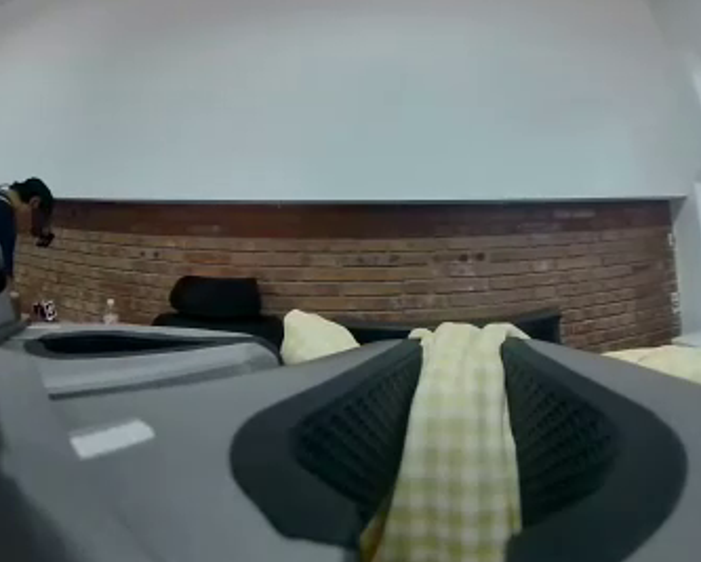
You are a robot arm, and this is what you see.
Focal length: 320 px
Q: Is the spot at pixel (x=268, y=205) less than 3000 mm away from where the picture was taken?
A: Yes
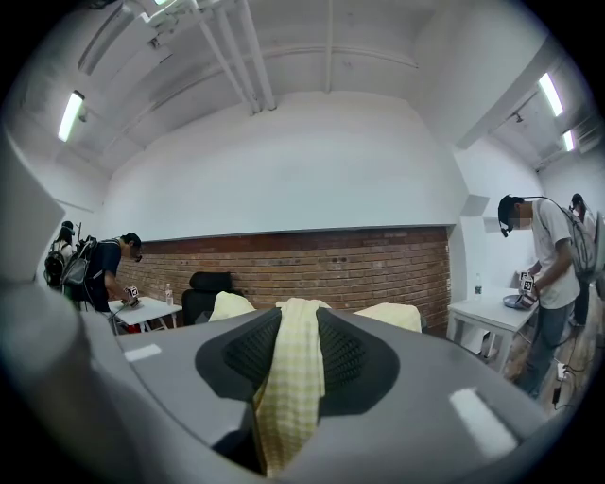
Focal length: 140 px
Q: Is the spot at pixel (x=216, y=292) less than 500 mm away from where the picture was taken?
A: No
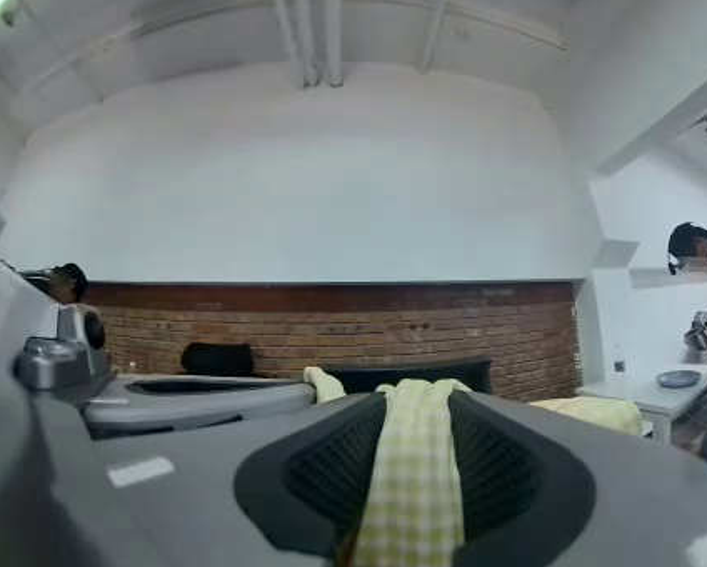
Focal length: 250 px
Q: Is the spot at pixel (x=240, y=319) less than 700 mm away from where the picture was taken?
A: No
